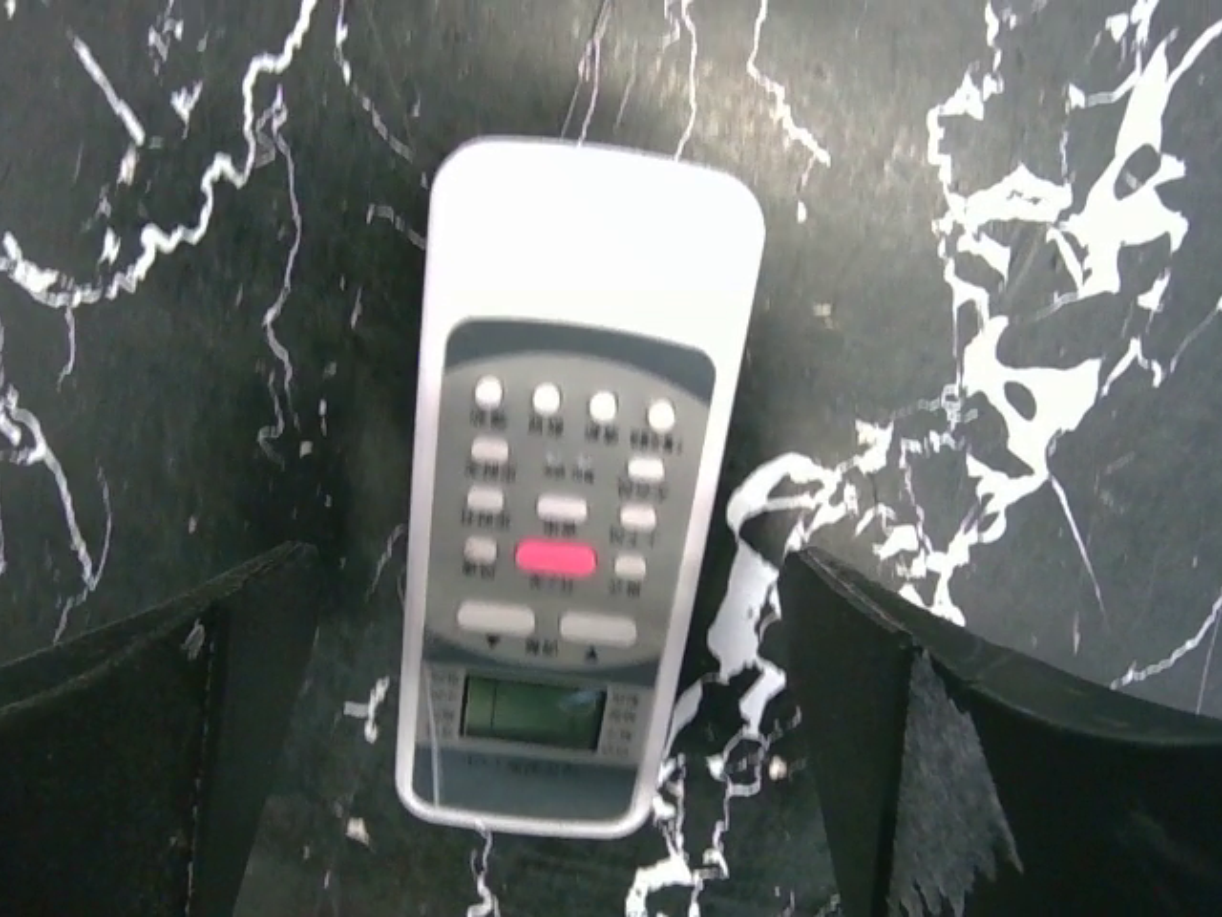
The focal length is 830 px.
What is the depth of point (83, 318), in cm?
15.0
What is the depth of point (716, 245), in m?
0.132
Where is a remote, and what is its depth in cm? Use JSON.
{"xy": [590, 239], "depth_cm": 13.1}
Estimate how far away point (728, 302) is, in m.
0.134
